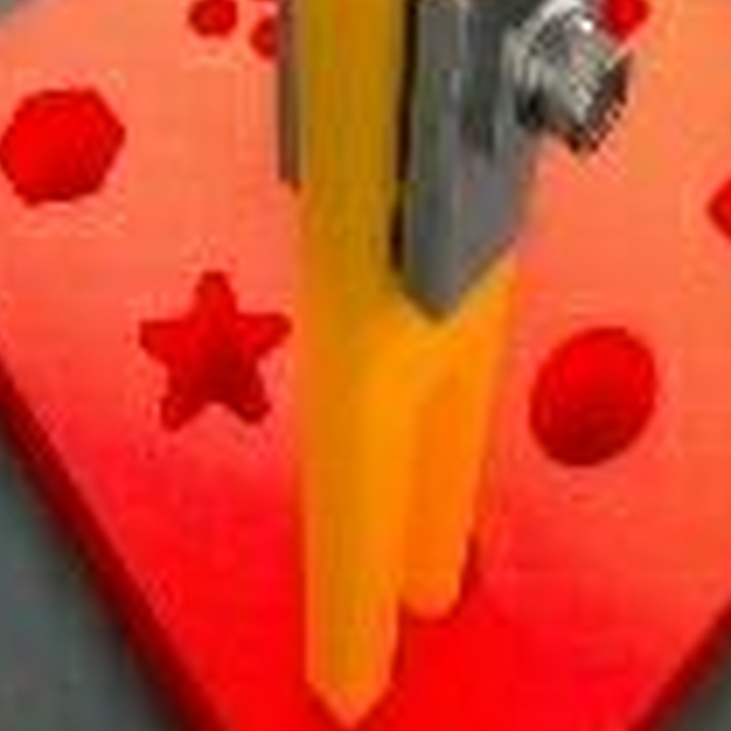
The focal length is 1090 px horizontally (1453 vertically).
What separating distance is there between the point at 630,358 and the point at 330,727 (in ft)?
0.357

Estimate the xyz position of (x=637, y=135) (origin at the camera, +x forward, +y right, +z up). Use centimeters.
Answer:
(31.1, 7.6, 4.8)

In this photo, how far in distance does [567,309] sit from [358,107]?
0.538ft

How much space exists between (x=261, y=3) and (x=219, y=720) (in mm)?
168

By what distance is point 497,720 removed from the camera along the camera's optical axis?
23.1 cm

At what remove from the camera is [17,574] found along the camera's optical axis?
0.968 feet

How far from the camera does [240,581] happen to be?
24.3cm

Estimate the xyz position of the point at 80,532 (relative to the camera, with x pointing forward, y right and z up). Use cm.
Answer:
(27.7, -7.3, -3.2)

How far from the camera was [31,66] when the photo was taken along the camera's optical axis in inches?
12.35

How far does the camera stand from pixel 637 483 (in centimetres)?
25.8

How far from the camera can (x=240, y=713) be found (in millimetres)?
229

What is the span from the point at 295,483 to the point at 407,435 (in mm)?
85

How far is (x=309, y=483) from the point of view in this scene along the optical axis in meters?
0.177

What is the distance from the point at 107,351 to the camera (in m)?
0.269

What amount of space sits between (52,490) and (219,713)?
0.082m

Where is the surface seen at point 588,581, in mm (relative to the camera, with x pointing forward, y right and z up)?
(247, 50, -37)

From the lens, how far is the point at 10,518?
0.994 feet
